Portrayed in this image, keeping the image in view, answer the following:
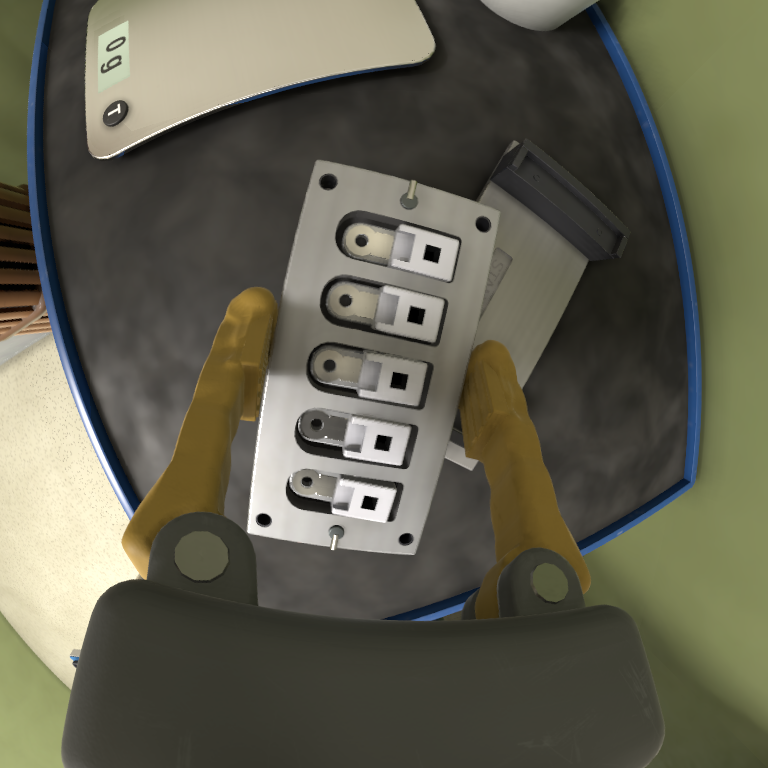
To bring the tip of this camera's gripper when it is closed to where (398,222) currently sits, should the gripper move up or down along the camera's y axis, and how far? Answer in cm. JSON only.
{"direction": "up", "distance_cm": 4.5}

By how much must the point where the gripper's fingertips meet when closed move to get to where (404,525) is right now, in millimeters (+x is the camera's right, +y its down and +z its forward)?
(12, 70, 8)

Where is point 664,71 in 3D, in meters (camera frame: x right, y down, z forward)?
(0.216, -0.241, 0.156)

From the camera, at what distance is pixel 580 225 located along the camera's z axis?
17.9cm

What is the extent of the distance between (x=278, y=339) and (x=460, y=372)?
6.6 centimetres

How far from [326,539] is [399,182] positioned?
13.8 centimetres

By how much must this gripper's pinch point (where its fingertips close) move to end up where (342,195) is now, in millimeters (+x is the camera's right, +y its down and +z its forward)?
(-10, -52, -18)

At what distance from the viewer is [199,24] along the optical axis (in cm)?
13.3

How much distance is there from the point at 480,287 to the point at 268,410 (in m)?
0.088

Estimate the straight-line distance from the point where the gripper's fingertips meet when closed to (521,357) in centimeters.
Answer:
11.8

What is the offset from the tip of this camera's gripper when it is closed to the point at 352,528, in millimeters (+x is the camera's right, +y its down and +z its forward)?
(-8, 70, 5)

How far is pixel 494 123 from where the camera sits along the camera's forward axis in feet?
0.622

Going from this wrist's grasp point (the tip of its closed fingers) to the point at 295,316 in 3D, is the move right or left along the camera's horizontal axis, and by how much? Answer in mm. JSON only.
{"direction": "left", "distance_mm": 26}

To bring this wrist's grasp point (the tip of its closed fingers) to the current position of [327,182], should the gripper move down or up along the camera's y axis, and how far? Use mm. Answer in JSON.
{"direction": "up", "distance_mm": 61}

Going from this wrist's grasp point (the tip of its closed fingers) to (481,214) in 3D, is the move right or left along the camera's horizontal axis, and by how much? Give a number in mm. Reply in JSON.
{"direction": "right", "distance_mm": 40}

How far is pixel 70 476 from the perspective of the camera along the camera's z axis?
3.633ft

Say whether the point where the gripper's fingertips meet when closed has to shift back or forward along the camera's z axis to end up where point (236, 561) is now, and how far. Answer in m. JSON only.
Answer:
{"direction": "back", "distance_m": 0.084}

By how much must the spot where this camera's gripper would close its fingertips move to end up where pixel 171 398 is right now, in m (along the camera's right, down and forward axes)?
(-0.123, 0.021, 0.064)

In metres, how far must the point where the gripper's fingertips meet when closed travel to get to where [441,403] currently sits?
0.032

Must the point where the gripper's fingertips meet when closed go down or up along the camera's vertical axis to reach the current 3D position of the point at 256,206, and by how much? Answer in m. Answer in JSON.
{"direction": "up", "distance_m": 0.086}
